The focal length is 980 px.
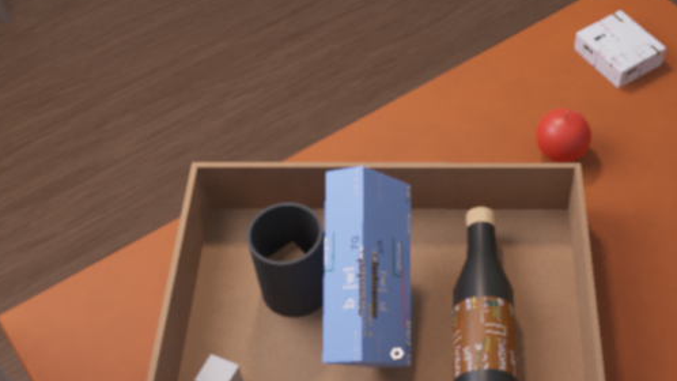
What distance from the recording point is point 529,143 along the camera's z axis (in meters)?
1.104

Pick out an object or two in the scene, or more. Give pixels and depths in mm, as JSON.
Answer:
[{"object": "box", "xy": [367, 270], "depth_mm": 881}, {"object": "bottle", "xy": [484, 336], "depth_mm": 886}, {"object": "mug", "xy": [294, 278], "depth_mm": 931}]

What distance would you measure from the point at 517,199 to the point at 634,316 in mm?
174

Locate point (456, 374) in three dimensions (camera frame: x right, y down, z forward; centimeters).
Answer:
(10.7, 16.8, 88.5)

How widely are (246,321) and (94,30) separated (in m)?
1.477

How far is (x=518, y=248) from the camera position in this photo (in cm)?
101.4

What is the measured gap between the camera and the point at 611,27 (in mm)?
1169

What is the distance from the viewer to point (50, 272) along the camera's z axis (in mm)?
1892

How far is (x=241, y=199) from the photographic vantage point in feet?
3.487

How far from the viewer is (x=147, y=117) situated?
6.951 feet

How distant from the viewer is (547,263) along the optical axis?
99.9 centimetres

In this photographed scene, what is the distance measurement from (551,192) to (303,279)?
0.924ft

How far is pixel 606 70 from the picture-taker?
114.8 centimetres

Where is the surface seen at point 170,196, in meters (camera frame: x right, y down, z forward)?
(-0.330, 0.012, 1.981)
